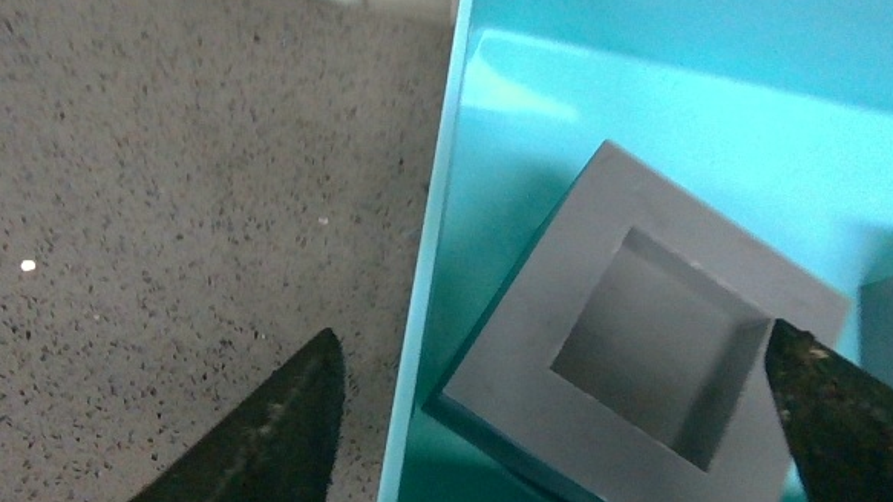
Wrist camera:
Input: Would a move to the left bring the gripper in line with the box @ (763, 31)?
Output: nope
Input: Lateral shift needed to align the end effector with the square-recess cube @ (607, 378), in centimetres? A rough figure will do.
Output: Estimate: 2 cm to the right.
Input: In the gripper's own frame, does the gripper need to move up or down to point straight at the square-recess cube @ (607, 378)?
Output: Go down.
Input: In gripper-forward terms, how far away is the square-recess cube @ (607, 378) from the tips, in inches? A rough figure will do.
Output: The square-recess cube @ (607, 378): 2 in.
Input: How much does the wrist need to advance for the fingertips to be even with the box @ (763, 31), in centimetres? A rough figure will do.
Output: The box @ (763, 31): 21 cm.
